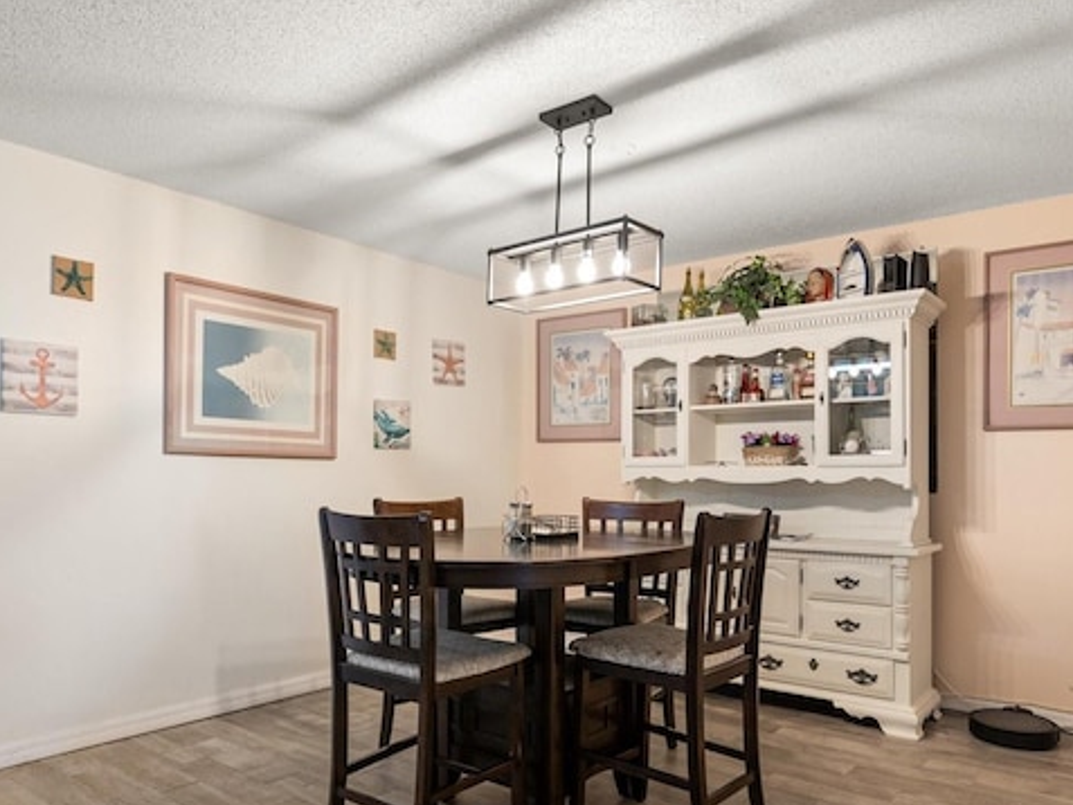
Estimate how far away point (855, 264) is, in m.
3.535
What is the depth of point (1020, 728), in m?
3.125
